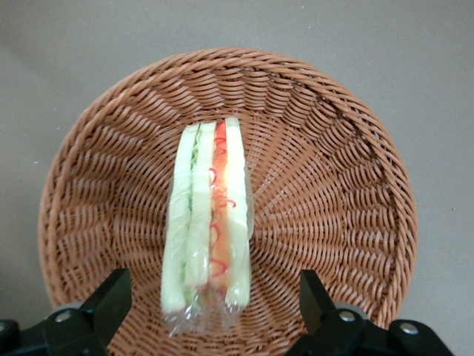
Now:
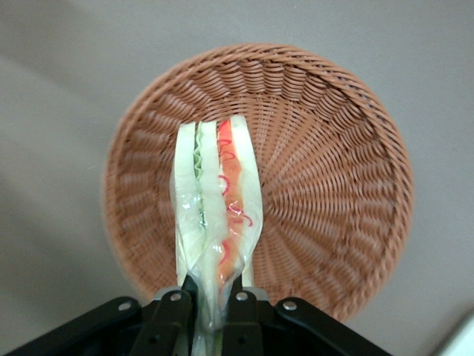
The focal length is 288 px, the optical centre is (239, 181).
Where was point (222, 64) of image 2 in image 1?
[223, 67]
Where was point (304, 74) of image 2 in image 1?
[314, 98]
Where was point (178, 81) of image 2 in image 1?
[167, 78]
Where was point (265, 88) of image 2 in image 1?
[265, 107]
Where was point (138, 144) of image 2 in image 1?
[101, 144]
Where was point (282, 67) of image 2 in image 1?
[291, 85]
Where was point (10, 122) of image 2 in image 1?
out of view
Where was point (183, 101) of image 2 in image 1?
[167, 103]
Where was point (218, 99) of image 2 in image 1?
[209, 109]
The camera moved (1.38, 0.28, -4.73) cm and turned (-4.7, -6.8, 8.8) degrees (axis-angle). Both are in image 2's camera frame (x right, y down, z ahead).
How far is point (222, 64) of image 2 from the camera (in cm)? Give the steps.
Match in image 1: (223, 67)
Lens distortion: small
Corrected for the turn = (223, 67) rotated by (4.7, 6.8, -8.8) degrees = (237, 41)
Disparity in y = 41 - 64 = -23 px
Pixels from centre = 41 - 181 = -140 px
Depth = (focal length × move down - pixels from centre × move ahead) / disparity = (288 × 0.28 - (-140) × (-4.73)) / (-23) = (80.64 - 662.2) / (-23) = -581.56 / (-23) = 25.3 cm
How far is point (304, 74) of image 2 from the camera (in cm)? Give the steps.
Match in image 1: (314, 98)
Lens distortion: small
Corrected for the turn = (314, 98) rotated by (4.7, 6.8, -8.8) degrees = (338, 54)
Disparity in x = 338 - 304 = 34 px
Pixels from centre = 338 - 239 = 99 px
Depth = (focal length × move right - pixels from centre × move ahead) / disparity = (288 × 1.38 - 99 × (-4.73)) / 34 = (397.44 - (-468.27)) / 34 = 865.71 / 34 = 25.5 cm
